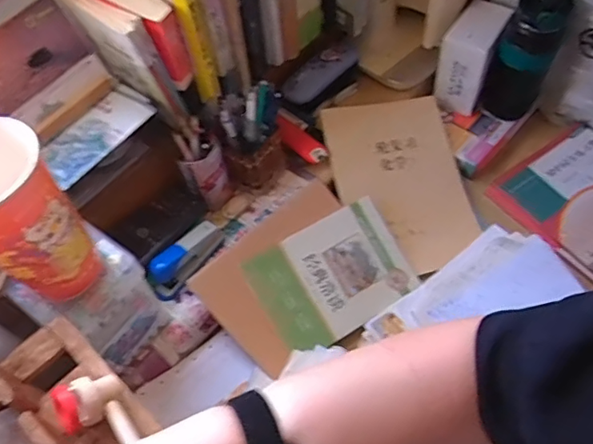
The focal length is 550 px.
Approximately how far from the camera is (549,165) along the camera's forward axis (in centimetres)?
92.5

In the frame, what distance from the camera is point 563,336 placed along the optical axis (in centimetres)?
28.3

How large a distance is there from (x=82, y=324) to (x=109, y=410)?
0.619ft

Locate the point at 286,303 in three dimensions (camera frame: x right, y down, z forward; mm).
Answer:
(-14, 114, 767)

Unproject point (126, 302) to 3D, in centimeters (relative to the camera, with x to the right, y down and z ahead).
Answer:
(-20.0, 9.4, 65.0)

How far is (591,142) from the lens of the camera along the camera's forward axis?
942 mm

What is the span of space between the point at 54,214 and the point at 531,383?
431 mm

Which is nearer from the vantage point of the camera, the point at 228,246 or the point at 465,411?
the point at 465,411

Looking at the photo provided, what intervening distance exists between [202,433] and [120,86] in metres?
0.573

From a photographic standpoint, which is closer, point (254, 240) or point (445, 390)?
point (445, 390)

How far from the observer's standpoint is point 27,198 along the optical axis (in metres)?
0.491

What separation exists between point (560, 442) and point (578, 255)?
63.6cm

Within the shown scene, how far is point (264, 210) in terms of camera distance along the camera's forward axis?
2.764 feet

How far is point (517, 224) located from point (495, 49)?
0.280m

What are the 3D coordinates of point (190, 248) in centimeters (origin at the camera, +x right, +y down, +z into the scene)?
(-15.3, 3.8, 79.7)

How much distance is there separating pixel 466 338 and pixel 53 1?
640 mm

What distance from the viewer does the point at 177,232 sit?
815 mm

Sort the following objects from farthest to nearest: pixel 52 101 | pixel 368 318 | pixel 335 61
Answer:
pixel 335 61, pixel 368 318, pixel 52 101

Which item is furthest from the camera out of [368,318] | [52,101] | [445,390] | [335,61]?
[335,61]

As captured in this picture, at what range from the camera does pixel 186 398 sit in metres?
0.739

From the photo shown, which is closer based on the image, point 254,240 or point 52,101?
point 52,101

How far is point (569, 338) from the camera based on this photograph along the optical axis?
27.9 cm

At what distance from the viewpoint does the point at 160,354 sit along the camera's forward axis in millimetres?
744
